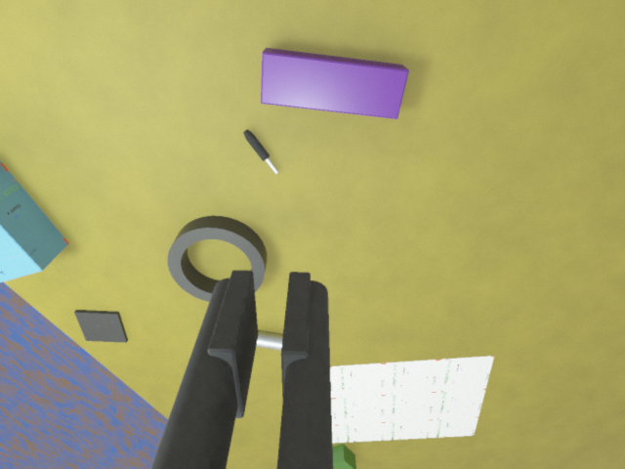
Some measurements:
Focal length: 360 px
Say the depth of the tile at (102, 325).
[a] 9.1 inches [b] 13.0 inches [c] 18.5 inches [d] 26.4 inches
[c]

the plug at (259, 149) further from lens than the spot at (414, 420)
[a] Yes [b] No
[b]

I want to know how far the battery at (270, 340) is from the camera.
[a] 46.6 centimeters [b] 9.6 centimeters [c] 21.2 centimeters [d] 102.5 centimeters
[a]

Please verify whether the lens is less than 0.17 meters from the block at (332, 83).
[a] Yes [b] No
[b]

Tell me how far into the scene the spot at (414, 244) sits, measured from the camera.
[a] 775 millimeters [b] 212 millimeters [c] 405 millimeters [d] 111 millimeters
[c]

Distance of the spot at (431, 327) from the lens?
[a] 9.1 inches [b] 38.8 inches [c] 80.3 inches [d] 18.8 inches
[d]

